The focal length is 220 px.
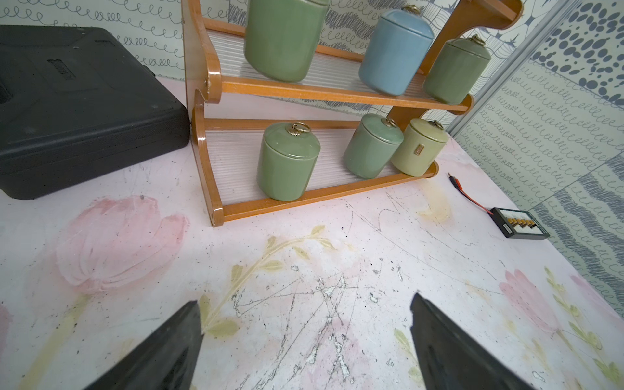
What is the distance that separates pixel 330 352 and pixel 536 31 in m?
0.927

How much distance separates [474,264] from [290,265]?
348 millimetres

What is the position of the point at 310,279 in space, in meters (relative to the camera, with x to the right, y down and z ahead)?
(0.004, 0.107, 0.276)

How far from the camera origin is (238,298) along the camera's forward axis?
0.236m

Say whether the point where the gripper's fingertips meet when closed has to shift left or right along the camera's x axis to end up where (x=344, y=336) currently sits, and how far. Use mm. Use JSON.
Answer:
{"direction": "right", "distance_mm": 42}

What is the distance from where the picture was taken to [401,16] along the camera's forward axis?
0.266 metres

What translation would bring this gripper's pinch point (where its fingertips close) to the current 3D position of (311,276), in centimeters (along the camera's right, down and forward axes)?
(0.5, 5.4, 18.4)

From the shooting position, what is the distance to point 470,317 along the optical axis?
0.322 meters

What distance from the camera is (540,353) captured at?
32.2cm

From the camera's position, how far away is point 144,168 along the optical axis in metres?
0.294

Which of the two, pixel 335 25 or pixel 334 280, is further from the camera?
pixel 335 25

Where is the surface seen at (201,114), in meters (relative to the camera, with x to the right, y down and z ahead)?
(-0.132, -0.088, 0.274)

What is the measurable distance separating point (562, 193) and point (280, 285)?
78.3 cm

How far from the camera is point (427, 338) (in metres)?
0.087

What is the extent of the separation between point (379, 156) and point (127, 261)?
366mm

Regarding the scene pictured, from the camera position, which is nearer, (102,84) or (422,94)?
(102,84)

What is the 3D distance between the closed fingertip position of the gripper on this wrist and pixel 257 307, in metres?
0.167

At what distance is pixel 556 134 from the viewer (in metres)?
0.590

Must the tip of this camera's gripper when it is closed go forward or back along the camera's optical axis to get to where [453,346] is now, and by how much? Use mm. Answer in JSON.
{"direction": "back", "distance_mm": 23}

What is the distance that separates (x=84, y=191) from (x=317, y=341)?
1.005 feet

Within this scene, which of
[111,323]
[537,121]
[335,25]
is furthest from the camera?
[537,121]

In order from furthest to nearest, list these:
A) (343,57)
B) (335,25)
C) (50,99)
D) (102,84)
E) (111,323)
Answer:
(335,25) > (343,57) > (102,84) > (50,99) > (111,323)

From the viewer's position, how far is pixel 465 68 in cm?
34.8

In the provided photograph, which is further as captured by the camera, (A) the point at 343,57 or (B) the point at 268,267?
(A) the point at 343,57

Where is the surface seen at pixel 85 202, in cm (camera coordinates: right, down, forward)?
(-24.8, 1.4, 24.3)

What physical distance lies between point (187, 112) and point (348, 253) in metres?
0.296

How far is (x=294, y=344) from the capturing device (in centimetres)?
22.7
